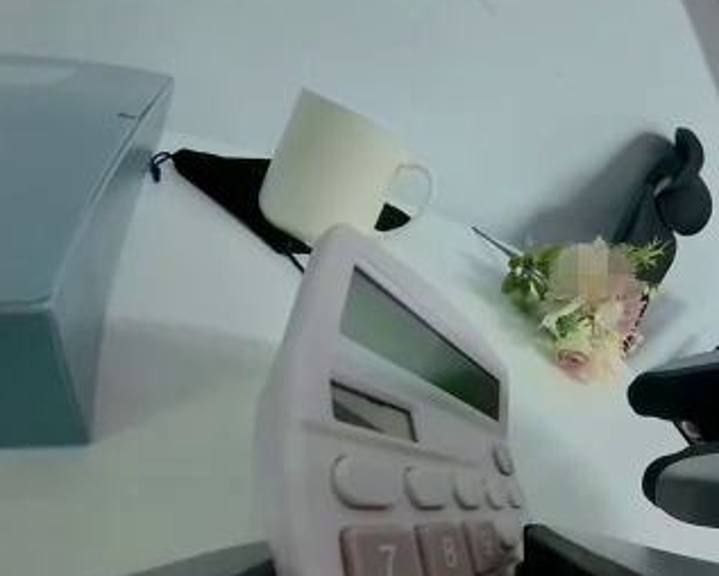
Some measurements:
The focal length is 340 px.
1. Please determine how far apart the surface at x=293, y=422 and the calculator @ x=418, y=536 are. In centimetres, please. Number only.
3.5
2. What's the distance to the surface at x=604, y=89 from the camera position, in centimetres? Number only.
48.8
3. Where along the depth axis is the calculator @ x=418, y=536, counting from the camera, in centimetres? Number only.
5.8
